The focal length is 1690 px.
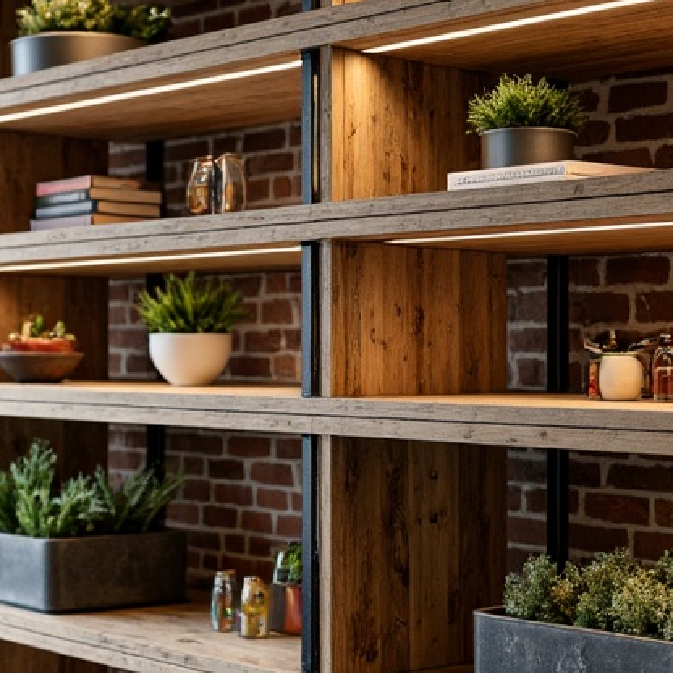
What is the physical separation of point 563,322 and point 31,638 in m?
1.67

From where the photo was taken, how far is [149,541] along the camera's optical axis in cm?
469

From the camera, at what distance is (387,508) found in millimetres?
3703

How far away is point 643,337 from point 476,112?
687 mm

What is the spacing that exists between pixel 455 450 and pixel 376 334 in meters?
0.37

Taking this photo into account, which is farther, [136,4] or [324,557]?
[136,4]

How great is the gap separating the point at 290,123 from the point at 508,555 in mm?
1417

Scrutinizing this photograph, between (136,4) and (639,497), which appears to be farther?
(136,4)

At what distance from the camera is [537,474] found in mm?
4039

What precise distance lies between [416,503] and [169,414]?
0.68 metres

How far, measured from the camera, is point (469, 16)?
325cm

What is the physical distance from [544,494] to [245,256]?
3.15 ft

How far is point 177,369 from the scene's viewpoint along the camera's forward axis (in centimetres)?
443

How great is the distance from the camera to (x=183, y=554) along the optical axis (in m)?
4.79

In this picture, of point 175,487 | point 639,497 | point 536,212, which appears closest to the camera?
point 536,212

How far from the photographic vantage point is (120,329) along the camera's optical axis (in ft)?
17.8

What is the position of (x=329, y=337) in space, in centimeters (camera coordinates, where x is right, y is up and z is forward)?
(-1, 0, 359)

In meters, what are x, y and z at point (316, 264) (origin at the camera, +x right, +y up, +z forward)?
(-0.04, 0.15, 3.64)

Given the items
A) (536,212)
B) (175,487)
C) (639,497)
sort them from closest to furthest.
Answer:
1. (536,212)
2. (639,497)
3. (175,487)

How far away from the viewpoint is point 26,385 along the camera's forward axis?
15.2 feet

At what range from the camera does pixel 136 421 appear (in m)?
4.16

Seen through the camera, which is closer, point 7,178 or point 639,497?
point 639,497

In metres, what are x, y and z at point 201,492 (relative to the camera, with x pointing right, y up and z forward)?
(-0.41, -0.47, 5.13)
